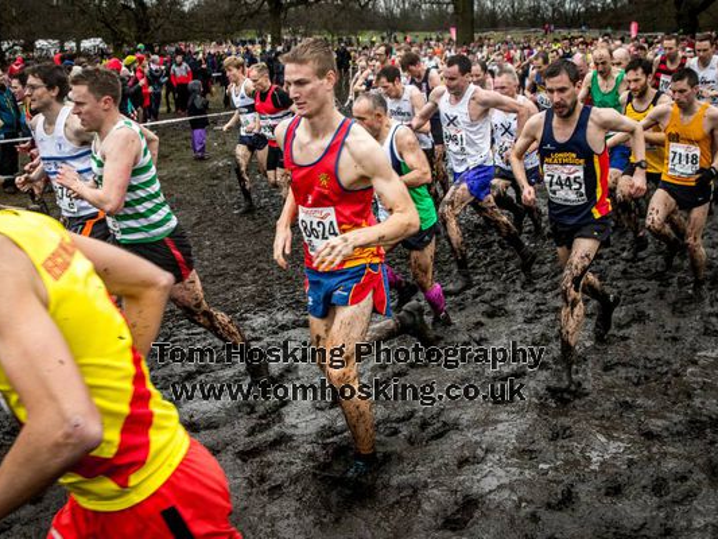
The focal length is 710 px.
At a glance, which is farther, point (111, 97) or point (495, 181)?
point (495, 181)

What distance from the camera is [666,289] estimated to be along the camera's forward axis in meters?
6.26

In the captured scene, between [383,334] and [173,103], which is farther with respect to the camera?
[173,103]

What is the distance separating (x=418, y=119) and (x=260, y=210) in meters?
3.12

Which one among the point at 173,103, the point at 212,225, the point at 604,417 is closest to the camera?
the point at 604,417

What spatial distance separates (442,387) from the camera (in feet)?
15.7

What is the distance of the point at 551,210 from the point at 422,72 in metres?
5.94

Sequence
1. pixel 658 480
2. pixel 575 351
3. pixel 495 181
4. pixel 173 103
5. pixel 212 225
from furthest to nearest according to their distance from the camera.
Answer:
1. pixel 173 103
2. pixel 212 225
3. pixel 495 181
4. pixel 575 351
5. pixel 658 480

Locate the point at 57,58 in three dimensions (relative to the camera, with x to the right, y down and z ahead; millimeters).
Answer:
(-7050, -4926, 16510)

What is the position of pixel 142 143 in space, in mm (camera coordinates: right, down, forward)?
(-1316, -764, 4294)

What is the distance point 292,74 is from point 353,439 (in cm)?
192

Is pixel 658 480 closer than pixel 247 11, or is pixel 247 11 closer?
pixel 658 480

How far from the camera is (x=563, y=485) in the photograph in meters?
3.60

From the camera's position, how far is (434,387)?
4777mm

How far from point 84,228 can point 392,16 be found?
5140 cm

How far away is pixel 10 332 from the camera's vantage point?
1.28 m

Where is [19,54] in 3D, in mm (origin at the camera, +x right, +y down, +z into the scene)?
(-14296, -9049, 29736)

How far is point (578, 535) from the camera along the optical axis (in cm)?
323

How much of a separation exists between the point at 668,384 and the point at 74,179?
3.86 meters

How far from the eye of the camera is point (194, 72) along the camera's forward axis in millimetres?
23176

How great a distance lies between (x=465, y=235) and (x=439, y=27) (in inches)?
1945

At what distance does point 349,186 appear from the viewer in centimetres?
353

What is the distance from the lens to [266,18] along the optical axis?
1597 inches
